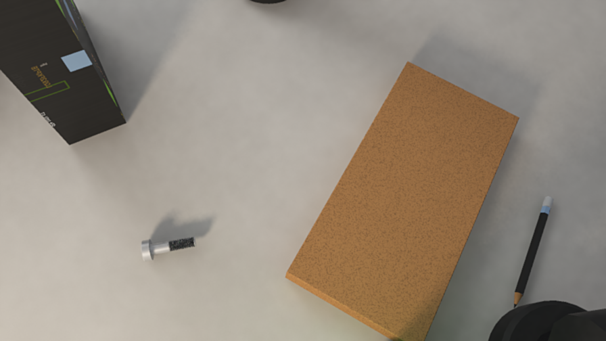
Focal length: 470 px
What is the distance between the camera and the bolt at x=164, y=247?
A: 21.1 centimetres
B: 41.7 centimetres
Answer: B
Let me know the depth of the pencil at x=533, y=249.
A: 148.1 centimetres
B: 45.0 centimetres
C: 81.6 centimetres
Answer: B
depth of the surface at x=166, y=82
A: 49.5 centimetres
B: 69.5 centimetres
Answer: A
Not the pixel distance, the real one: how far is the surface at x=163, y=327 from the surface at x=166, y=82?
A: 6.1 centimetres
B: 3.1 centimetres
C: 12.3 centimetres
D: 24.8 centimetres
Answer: D
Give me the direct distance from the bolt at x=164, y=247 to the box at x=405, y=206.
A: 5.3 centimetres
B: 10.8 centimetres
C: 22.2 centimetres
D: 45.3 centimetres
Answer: C
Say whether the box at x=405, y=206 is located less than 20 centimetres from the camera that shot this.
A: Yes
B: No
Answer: B
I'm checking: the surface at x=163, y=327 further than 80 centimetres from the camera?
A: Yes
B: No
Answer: B
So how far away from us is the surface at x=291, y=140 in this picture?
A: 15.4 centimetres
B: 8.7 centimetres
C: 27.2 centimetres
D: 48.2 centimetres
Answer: D
